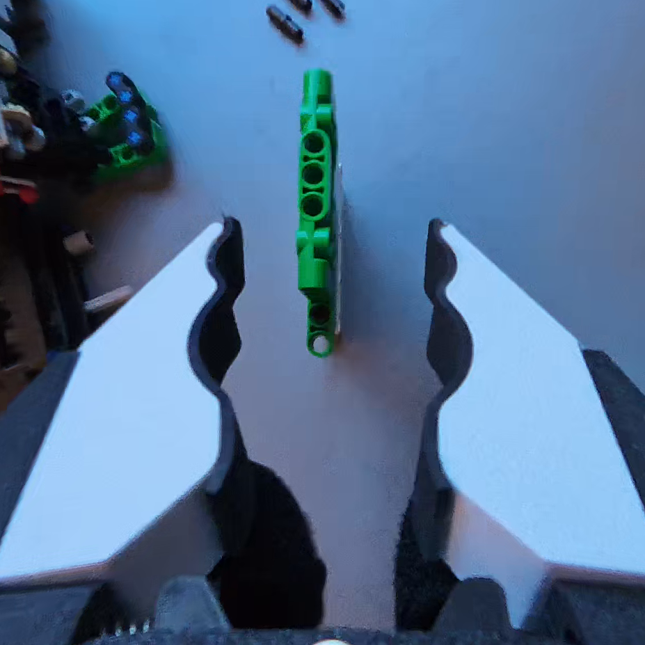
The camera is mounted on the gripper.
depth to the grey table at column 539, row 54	19.8 cm
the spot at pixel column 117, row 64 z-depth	21.5 cm
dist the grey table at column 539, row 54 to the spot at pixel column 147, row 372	18.6 cm
